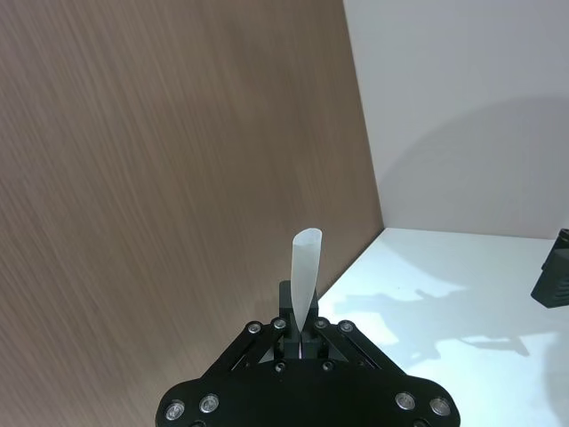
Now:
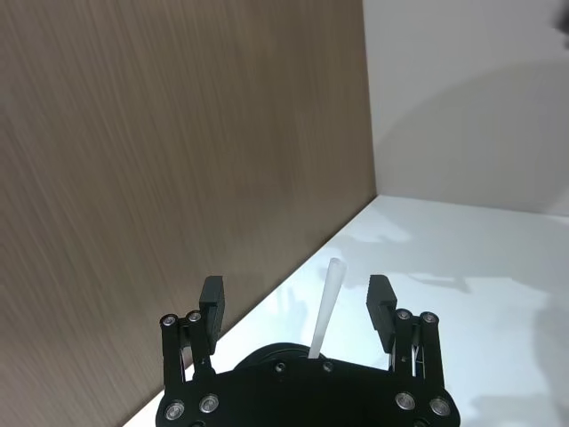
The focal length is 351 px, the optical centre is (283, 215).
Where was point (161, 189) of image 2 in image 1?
[171, 252]
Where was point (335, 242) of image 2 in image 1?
[344, 277]
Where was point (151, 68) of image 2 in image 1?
[156, 145]
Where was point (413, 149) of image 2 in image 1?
[415, 182]
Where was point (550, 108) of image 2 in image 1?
[542, 138]
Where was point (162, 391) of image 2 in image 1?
out of view
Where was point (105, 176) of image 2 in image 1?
[119, 248]
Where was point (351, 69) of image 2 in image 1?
[346, 114]
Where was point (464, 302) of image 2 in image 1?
[473, 339]
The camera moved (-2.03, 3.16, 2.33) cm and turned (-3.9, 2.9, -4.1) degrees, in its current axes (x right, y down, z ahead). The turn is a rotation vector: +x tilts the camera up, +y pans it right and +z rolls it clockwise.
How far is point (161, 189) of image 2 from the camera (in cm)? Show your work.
Match in image 1: (171, 252)
Lens distortion: small
Corrected for the turn = (171, 252) rotated by (3.9, -2.9, 4.1) degrees = (150, 220)
Shift in y = 220 - 189 = 31 px
Pixels from centre = 220 - 215 = 5 px
Depth = (focal length * move down - pixels from centre * move ahead) / shift = (351 * 3.16 - 5 * 2.33) / 31 = (1109.16 - 11.65) / 31 = 1097.51 / 31 = 35.4 cm
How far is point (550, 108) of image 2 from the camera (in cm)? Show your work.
Match in image 1: (542, 138)
Lens distortion: small
Corrected for the turn = (542, 138) rotated by (3.9, -2.9, 4.1) degrees = (525, 134)
Shift in y = 134 - 108 = 26 px
Pixels from centre = 134 - 215 = -81 px
Depth = (focal length * move down - pixels from centre * move ahead) / shift = (351 * 3.16 - (-81) * 2.33) / 26 = (1109.16 - (-188.73)) / 26 = 1297.89 / 26 = 49.9 cm
